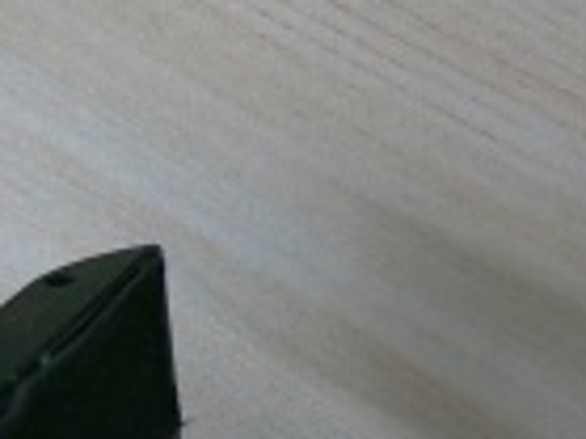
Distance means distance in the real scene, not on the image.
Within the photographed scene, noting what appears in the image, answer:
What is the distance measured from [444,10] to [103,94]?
5.1 cm

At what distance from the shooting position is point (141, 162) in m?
0.138

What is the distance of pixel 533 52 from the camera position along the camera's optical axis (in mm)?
120

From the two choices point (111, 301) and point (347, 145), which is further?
point (347, 145)

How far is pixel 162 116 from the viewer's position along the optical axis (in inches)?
5.40

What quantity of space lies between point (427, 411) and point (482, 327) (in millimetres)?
14

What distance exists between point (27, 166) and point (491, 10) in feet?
0.232

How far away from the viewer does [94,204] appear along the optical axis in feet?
0.460

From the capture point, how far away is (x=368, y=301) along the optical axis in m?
0.127

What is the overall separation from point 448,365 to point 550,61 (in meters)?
0.043

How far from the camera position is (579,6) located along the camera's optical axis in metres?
0.118

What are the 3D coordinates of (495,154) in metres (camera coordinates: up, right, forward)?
(0.009, 0.027, 0.121)

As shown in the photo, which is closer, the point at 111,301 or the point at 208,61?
the point at 111,301

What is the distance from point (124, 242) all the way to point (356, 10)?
0.047 m

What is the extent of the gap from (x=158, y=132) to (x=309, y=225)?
26mm

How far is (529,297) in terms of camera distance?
120mm

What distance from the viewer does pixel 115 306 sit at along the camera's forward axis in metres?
0.087

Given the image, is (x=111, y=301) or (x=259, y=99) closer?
(x=111, y=301)

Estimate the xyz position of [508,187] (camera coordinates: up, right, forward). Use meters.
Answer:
(0.004, 0.029, 0.121)

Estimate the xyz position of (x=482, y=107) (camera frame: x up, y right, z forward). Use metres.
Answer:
(0.015, 0.026, 0.122)

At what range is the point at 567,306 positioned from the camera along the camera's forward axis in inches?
4.65
